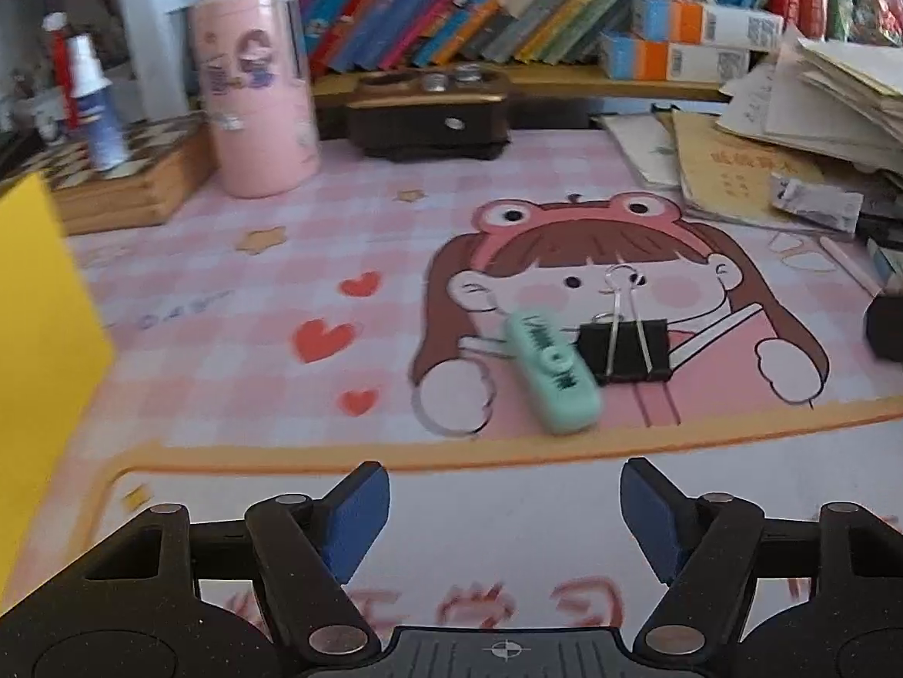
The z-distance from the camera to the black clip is 25.1 cm.
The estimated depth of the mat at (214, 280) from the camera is 32.1 cm.
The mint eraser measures 2.5 cm across.
